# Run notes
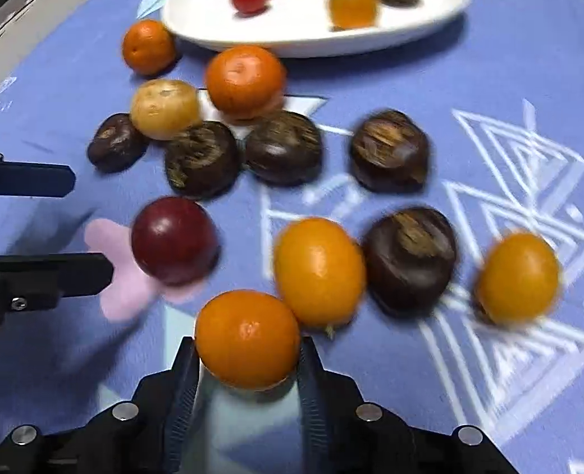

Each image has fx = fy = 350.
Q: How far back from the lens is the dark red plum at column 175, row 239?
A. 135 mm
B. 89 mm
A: A. 135 mm
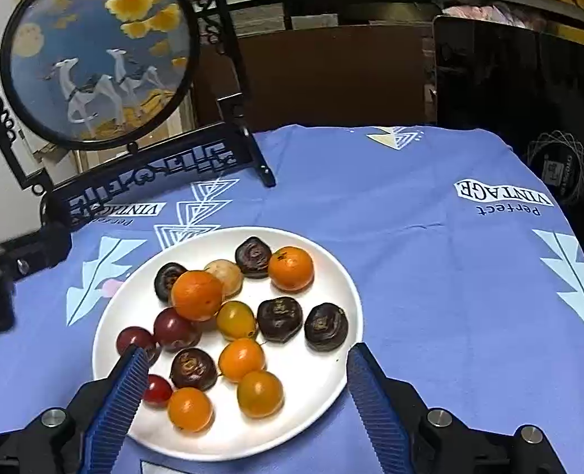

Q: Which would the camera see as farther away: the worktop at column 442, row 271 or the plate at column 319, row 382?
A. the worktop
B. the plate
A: A. the worktop
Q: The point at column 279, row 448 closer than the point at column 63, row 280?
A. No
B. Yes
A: B. Yes
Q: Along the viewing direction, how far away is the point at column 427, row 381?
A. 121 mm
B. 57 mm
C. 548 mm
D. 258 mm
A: D. 258 mm
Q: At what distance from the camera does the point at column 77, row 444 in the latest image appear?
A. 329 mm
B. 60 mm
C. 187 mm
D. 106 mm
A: B. 60 mm
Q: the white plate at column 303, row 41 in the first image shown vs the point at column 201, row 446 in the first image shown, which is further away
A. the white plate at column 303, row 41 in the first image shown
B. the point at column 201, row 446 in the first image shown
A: A. the white plate at column 303, row 41 in the first image shown
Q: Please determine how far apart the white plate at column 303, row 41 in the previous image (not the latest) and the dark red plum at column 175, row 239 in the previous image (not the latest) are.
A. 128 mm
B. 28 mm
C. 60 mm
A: A. 128 mm
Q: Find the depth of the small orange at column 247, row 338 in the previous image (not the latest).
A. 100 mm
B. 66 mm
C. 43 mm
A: A. 100 mm
